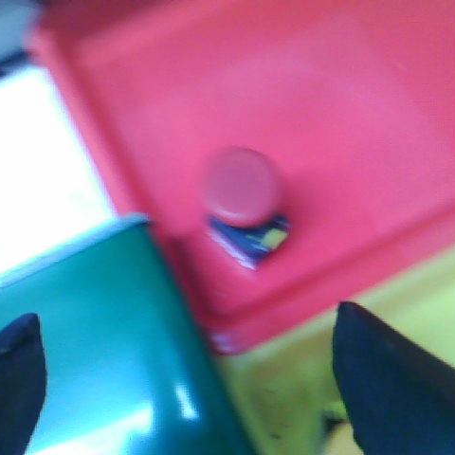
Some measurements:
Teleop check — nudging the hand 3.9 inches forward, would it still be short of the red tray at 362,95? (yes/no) yes
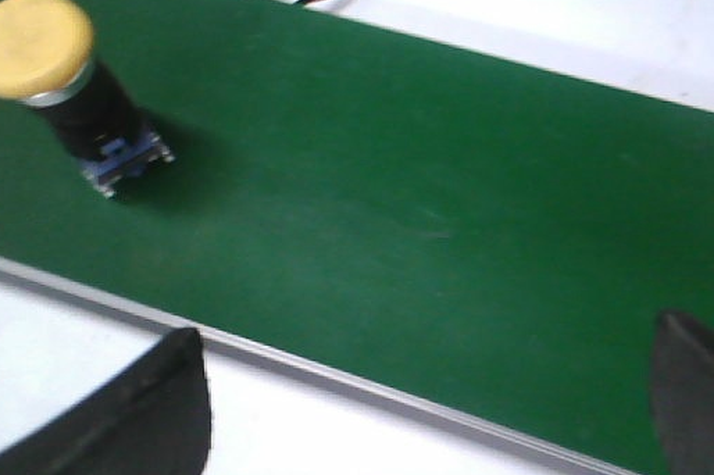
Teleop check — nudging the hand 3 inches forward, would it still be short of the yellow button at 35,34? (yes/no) yes
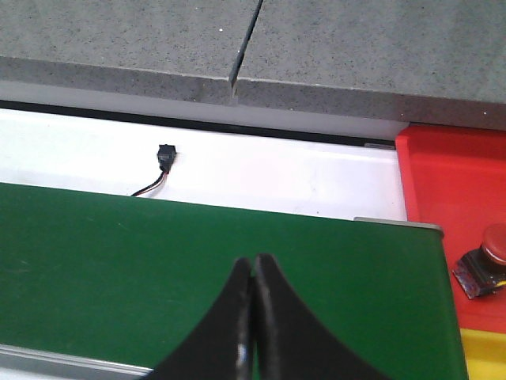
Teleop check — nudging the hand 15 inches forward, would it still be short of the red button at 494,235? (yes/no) no
